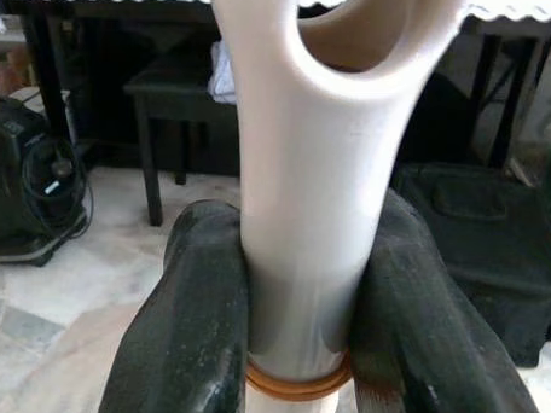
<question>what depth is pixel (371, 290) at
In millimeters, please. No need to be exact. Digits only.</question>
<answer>75</answer>
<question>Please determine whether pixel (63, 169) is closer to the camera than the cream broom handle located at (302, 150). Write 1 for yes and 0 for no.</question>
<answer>0</answer>
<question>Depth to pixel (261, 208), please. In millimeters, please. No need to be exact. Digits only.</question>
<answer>70</answer>
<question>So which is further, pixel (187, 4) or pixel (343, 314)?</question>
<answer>pixel (187, 4)</answer>
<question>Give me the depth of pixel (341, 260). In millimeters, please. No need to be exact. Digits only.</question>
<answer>72</answer>
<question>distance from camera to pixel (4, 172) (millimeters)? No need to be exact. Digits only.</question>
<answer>1150</answer>
